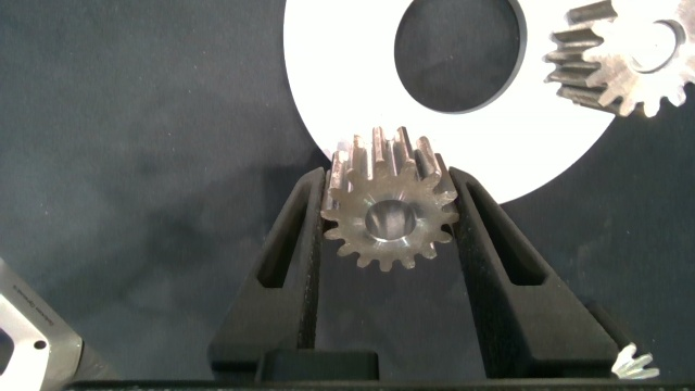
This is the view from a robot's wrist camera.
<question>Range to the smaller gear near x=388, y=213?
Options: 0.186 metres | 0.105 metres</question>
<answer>0.105 metres</answer>
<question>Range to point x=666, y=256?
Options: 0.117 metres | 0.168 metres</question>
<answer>0.168 metres</answer>
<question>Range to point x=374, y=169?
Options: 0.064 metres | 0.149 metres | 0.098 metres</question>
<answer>0.098 metres</answer>
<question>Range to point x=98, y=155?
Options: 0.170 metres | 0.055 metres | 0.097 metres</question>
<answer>0.170 metres</answer>
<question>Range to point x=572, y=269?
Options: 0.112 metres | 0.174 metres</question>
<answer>0.174 metres</answer>
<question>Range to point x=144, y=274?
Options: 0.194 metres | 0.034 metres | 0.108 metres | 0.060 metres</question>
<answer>0.194 metres</answer>
